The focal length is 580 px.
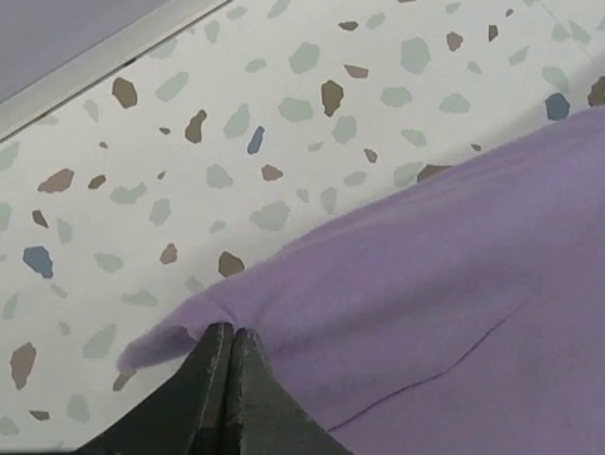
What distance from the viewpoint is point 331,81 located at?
1.029 feet

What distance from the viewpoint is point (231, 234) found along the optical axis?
0.29m

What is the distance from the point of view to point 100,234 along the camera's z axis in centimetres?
29.7

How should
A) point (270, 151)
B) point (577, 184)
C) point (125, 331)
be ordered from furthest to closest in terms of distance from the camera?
point (270, 151) → point (125, 331) → point (577, 184)

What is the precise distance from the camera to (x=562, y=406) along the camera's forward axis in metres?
0.24

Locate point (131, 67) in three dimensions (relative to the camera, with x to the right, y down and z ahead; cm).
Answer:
(-9.6, -9.0, 32.3)

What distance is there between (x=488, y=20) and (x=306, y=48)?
0.321 feet

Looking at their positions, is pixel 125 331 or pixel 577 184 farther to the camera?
pixel 125 331

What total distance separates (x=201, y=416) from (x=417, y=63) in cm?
26.6

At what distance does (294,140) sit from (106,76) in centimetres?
11.4

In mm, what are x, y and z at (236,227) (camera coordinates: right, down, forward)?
(-34, 0, 294)

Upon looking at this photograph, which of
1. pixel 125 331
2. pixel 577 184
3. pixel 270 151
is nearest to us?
pixel 577 184

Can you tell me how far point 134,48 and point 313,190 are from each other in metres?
0.13

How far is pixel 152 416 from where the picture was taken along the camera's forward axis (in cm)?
8.7

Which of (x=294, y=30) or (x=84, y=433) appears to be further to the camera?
(x=294, y=30)

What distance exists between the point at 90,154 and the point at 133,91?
0.04 metres

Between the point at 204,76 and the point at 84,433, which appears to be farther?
the point at 204,76

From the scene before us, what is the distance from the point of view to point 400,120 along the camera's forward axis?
306 mm

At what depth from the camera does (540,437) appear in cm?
23.9

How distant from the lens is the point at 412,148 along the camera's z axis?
30.1 centimetres

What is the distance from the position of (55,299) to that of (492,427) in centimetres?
21.4

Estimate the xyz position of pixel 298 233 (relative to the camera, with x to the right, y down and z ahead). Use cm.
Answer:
(-0.2, 0.3, 29.2)

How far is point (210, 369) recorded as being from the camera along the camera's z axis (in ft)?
0.36
